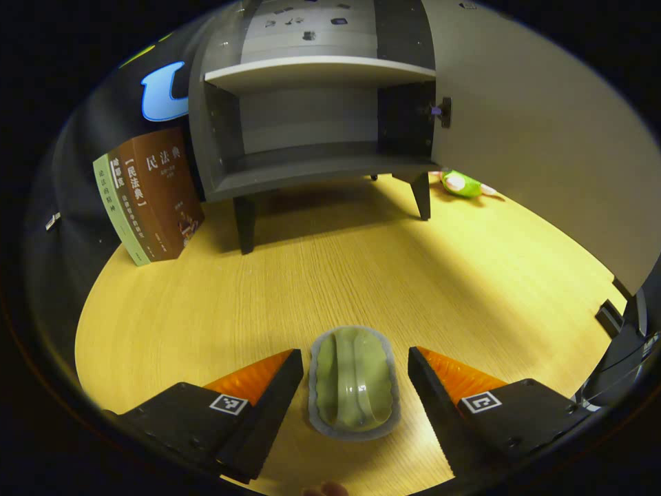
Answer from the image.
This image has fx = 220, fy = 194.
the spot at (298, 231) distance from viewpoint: 39 centimeters
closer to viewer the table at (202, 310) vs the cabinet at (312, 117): the table
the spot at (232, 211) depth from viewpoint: 50 centimeters
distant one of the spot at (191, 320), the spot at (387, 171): the spot at (387, 171)
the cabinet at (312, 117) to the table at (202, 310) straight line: 53 centimeters
